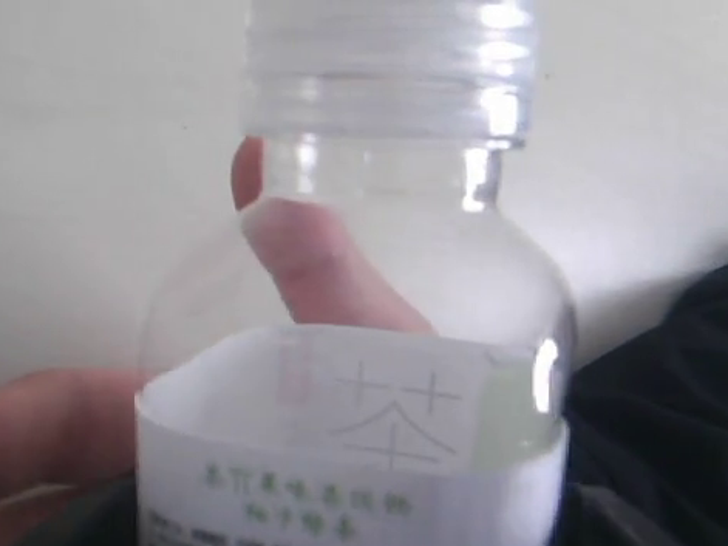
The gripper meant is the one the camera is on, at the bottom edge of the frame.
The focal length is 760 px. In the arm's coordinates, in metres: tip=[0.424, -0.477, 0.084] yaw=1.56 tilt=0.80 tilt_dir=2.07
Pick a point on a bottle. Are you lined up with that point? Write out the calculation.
Bottle: pixel (357, 511)
Where the gripper would land if lowered straight down: (364, 539)
Error right in the picture ≈ -0.020 m
Error up in the picture ≈ 0.011 m
Picture right, in the arm's axes = (cos(yaw), sin(yaw)) = (cos(1.56), sin(1.56)) = (0.011, 1.000)
Picture up, in the arm's axes = (-sin(yaw), cos(yaw)) = (-1.000, 0.011)
Move = error right * picture right + error up * picture up = -0.020 * (0.011, 1.000) + 0.011 * (-1.000, 0.011) = (-0.011, -0.020) m
Goal = tip + move = (0.424, -0.477) + (-0.011, -0.020) = (0.413, -0.497) m
Length of the move = sqrt((-0.011)^2 + (-0.020)^2) = 0.023 m
Lined up (within 0.02 m)? 0.023 >= 0.02, so no
